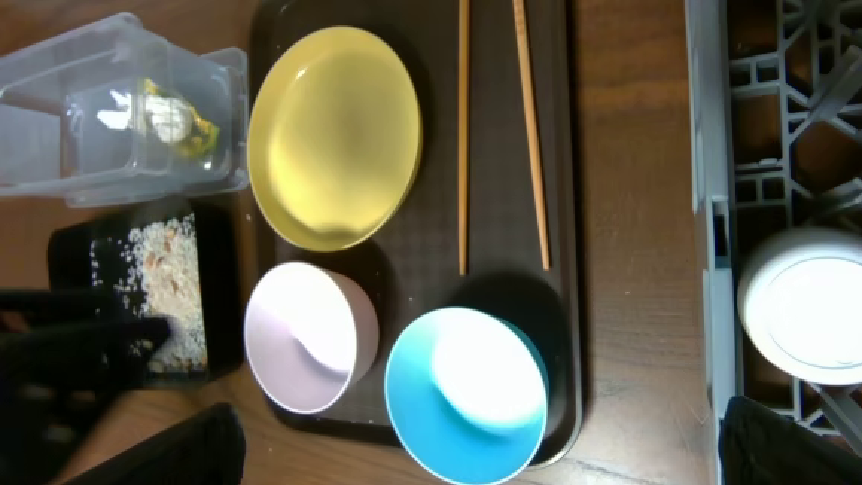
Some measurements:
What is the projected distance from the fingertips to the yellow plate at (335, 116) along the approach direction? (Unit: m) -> About 0.354 m
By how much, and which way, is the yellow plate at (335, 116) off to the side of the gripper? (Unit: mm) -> Left by 119 mm
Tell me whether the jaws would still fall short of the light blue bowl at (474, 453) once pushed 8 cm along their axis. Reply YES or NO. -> YES
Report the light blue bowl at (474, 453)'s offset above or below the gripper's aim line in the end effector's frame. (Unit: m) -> Down by 0.196 m
